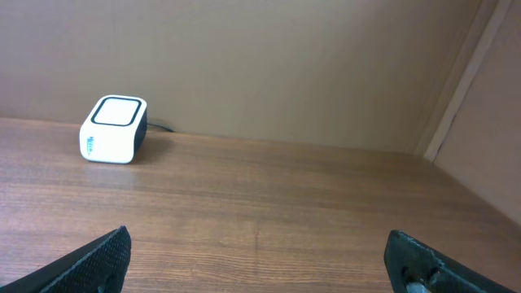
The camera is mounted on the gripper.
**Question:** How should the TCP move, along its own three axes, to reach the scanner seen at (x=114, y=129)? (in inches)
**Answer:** Move the gripper 10 inches left, 4 inches down and 14 inches forward.

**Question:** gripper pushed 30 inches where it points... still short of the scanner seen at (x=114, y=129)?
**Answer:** No

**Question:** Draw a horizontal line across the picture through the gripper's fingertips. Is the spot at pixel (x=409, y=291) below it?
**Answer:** Yes.

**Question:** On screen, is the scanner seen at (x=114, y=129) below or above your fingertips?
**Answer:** In the image, the scanner seen at (x=114, y=129) is above the fingertips.

